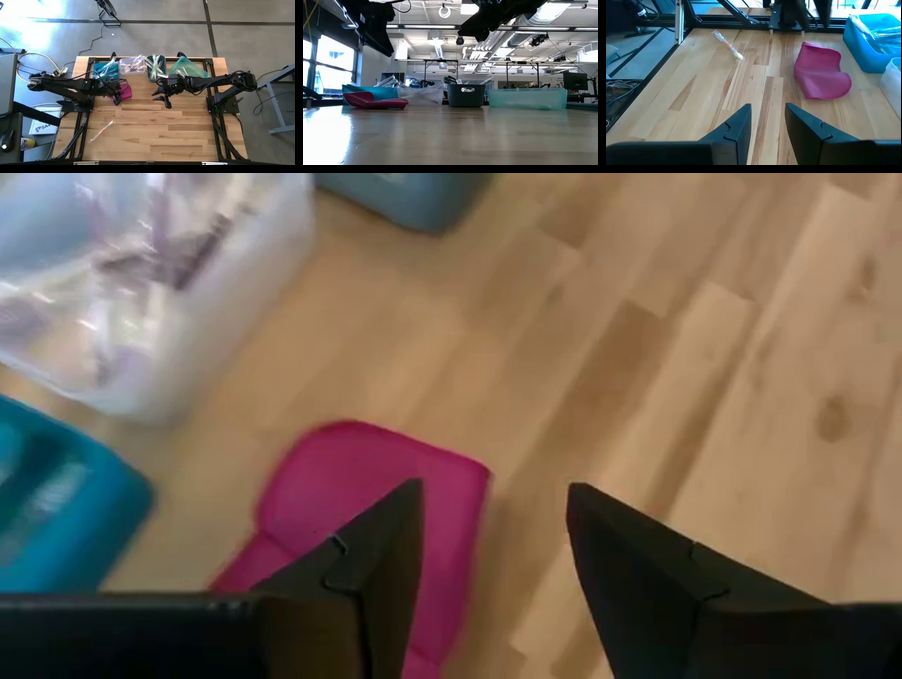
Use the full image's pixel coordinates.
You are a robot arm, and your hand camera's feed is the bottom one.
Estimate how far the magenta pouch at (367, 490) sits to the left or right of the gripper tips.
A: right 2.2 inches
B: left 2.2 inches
B
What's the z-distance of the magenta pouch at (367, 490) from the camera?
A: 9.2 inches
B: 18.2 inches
A
